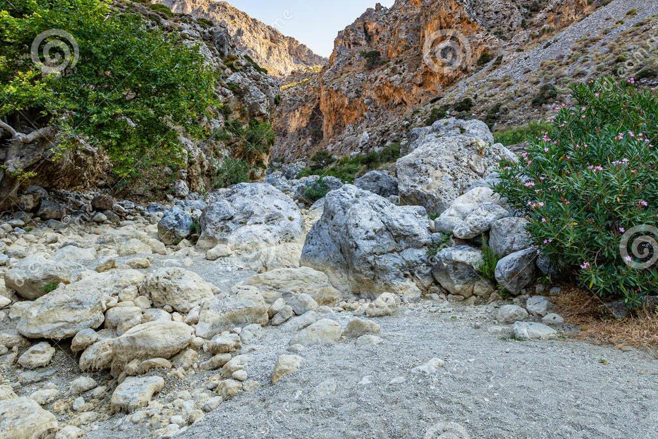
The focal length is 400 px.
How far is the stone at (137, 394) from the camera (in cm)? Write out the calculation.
Edges: (112, 394), (160, 391)
Actual size ~ 35.4 cm
Size in pixels = sqrt((160 - 112)**2 + (394 - 391)**2) = 48 px
Distance = focal length * actual size / size in pixels = 400 * 35.4 / 48 = 295.0 cm
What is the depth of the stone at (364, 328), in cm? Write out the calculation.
Edges: (344, 328), (380, 328)
Actual size ~ 35.8 cm
Size in pixels = 380 - 344 = 36 px
Distance = focal length * actual size / size in pixels = 400 * 35.8 / 36 = 397.8 cm
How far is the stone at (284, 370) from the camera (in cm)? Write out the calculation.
Edges: (270, 378), (302, 358)
Actual size ~ 29.8 cm
Size in pixels = sqrt((302 - 270)**2 + (378 - 358)**2) = 38 px
Distance = focal length * actual size / size in pixels = 400 * 29.8 / 38 = 313.7 cm
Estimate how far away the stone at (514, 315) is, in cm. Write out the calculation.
Edges: (495, 315), (529, 314)
Actual size ~ 35.9 cm
Size in pixels = sqrt((529 - 495)**2 + (315 - 314)**2) = 34 px
Distance = focal length * actual size / size in pixels = 400 * 35.9 / 34 = 422.4 cm
